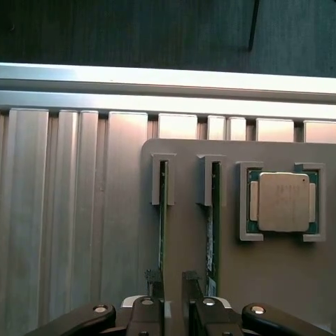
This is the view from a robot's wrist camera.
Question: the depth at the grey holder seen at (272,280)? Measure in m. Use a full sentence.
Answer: Looking through the camera, the grey holder seen at (272,280) is about 0.212 metres away.

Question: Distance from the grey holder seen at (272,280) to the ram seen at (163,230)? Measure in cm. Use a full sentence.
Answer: The grey holder seen at (272,280) lies at a distance from the ram seen at (163,230) of about 9.6 centimetres.

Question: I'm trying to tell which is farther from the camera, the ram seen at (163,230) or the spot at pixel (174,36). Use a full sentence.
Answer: Of the ram seen at (163,230) and the spot at pixel (174,36), the one with the larger depth is the spot at pixel (174,36).

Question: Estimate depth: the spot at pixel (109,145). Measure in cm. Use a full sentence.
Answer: The distance from the camera to the spot at pixel (109,145) is 22.1 centimetres.

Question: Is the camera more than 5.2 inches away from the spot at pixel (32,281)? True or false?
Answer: True.

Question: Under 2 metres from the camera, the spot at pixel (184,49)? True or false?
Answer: True.

